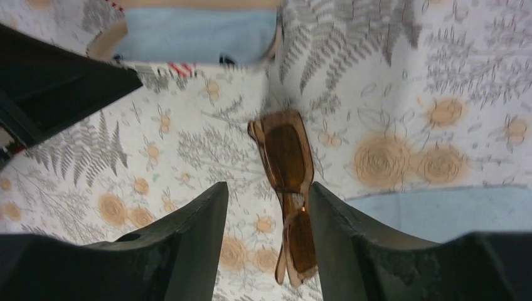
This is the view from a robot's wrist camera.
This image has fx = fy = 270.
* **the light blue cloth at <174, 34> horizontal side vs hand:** left
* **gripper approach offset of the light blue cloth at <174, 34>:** 12.1 centimeters
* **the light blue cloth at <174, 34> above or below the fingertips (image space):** above
